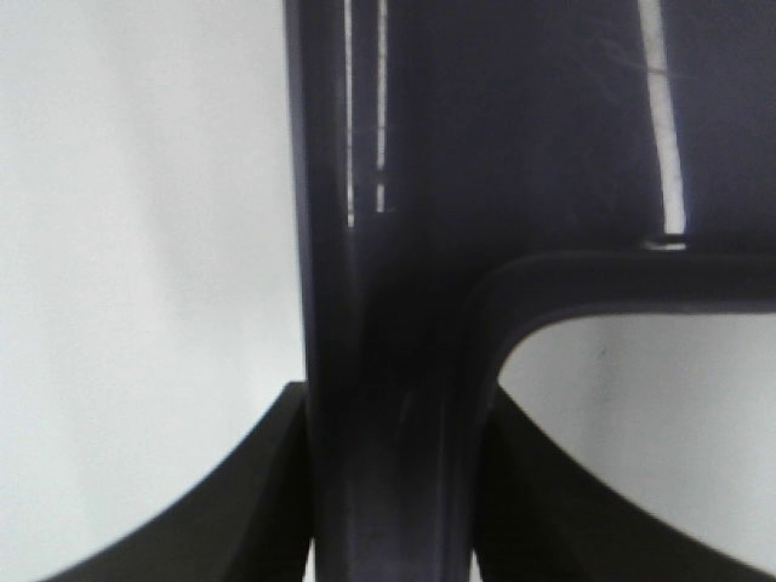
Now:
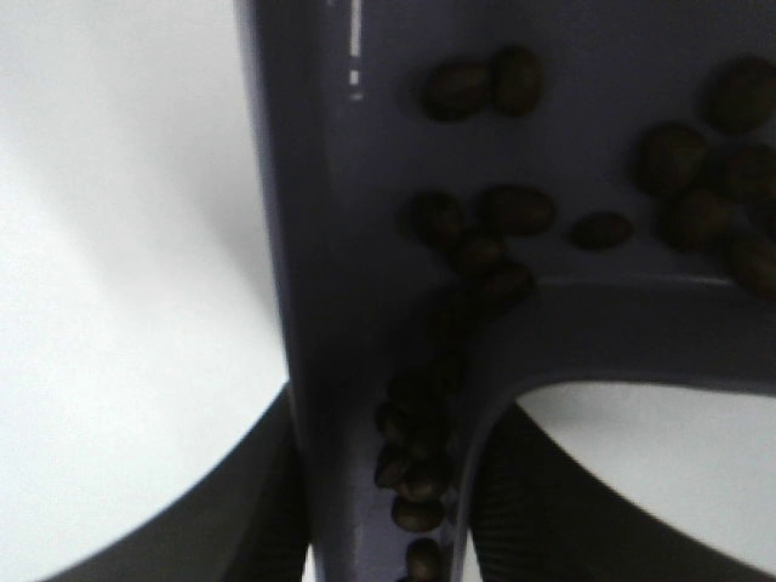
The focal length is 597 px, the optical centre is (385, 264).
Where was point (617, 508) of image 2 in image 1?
on the gripper
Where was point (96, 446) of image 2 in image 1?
[221, 441]
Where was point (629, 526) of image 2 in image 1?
on the gripper
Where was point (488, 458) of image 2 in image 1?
on the gripper
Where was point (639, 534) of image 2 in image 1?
on the gripper
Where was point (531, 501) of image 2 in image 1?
on the gripper
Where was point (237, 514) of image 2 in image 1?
on the gripper
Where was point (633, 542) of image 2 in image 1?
on the gripper
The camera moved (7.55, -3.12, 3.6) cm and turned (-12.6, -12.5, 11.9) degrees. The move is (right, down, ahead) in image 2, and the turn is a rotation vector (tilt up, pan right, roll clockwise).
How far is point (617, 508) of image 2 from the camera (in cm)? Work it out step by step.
Same point in image 1: it moves with the camera, so can't triangulate
Estimated depth: about 7.3 cm
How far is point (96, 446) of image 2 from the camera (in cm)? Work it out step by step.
Same point in image 1: (221, 441)
Lens distortion: small
With the camera's turn undone = (221, 441) rotated by (12.6, 12.5, -11.9) degrees = (382, 317)
Parallax in x = 382 - 96 = 286 px
Pixels from centre = 382 - 385 = -3 px
Depth = (focal length * move right - pixels from centre * move ahead) / parallax = (597 * 7.55 - (-3) * 3.6) / 286 = (4507.35 - (-10.8)) / 286 = 4518.15 / 286 = 15.8 cm
